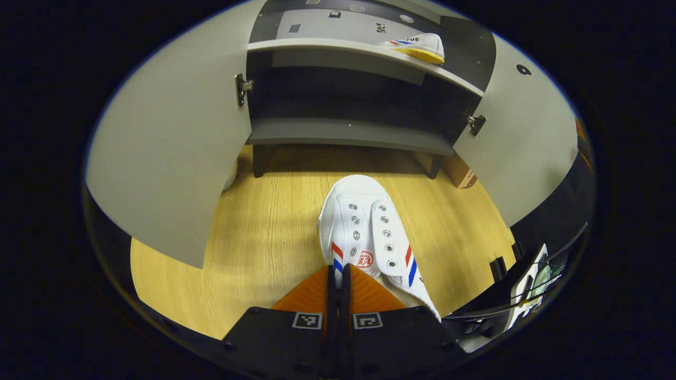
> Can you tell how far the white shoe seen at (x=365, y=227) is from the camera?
6.4 inches
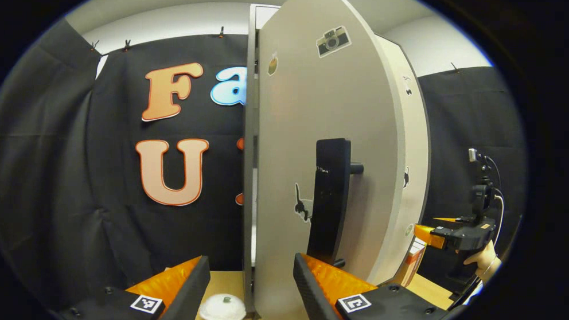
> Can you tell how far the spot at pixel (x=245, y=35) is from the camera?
36.6 inches
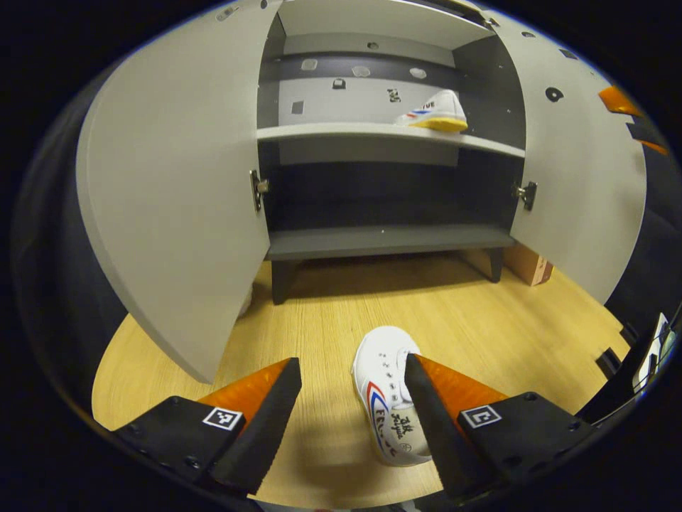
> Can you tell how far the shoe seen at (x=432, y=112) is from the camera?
10.2 inches
